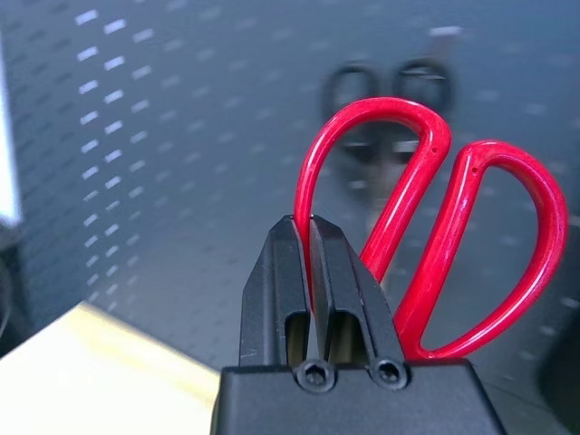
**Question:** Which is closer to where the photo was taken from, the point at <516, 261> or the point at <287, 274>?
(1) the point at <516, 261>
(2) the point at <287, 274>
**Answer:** (2) the point at <287, 274>

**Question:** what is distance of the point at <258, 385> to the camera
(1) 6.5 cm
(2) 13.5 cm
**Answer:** (1) 6.5 cm

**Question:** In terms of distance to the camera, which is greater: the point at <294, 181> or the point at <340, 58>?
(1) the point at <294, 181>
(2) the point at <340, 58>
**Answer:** (1) the point at <294, 181>

